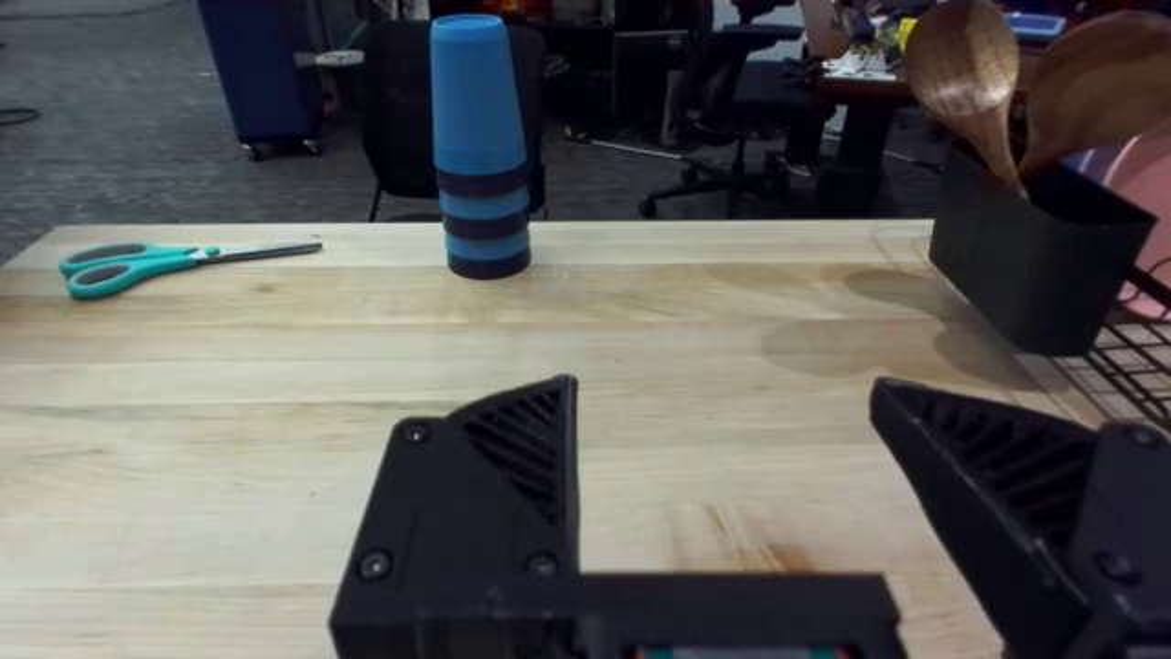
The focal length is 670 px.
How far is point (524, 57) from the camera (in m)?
1.435
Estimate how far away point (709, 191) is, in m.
2.721
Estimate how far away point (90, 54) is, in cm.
496.1
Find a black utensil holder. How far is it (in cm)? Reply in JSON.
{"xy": [1034, 255], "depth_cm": 40.7}
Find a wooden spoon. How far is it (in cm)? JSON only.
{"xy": [961, 55], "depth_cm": 43.5}
